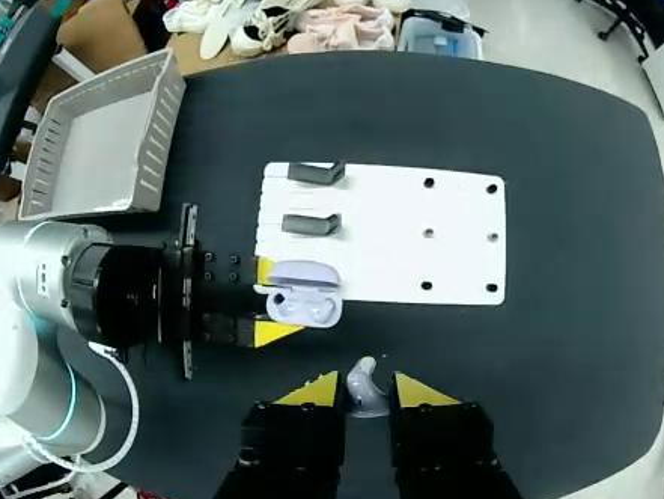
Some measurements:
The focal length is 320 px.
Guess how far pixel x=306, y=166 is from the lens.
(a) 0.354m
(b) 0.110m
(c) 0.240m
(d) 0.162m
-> (a)
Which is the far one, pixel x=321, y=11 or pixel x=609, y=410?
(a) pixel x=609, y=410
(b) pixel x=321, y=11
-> (b)
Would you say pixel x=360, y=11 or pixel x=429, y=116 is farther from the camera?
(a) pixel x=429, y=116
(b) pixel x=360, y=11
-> (b)
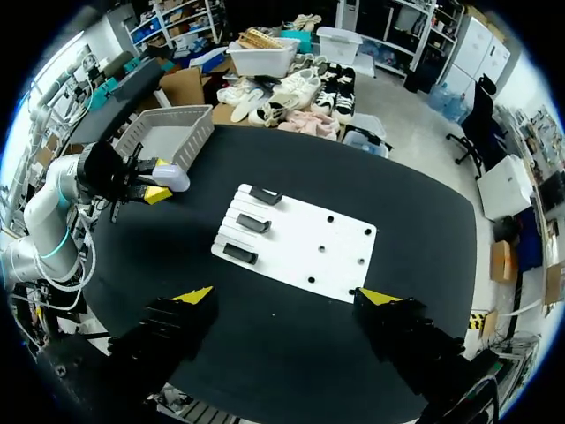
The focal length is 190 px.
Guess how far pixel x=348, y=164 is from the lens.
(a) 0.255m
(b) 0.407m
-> (b)
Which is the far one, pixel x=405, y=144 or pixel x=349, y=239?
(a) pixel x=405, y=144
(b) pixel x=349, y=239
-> (a)
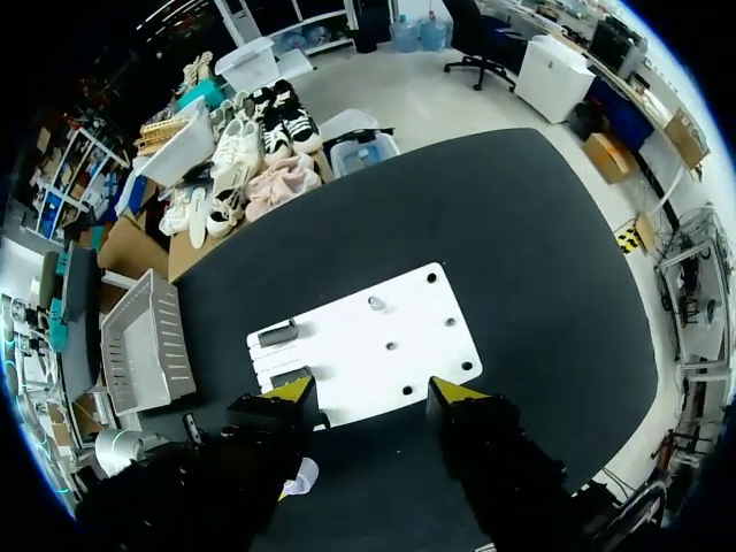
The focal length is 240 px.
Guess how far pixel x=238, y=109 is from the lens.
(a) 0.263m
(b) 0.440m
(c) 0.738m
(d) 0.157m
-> (c)
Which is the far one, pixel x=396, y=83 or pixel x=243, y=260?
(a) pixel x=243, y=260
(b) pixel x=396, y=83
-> (b)
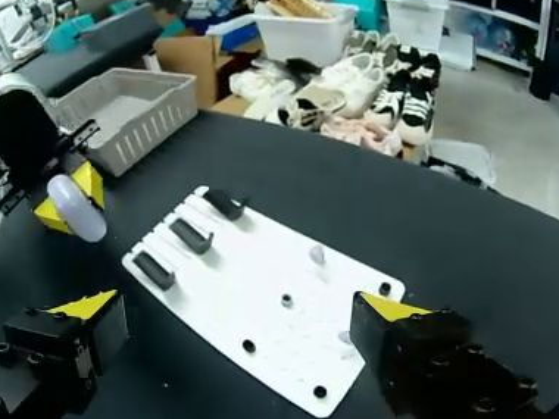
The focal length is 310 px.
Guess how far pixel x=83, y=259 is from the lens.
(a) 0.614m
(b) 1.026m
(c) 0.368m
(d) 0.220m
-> (c)
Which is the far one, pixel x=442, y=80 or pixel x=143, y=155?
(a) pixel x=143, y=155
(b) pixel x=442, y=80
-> (b)
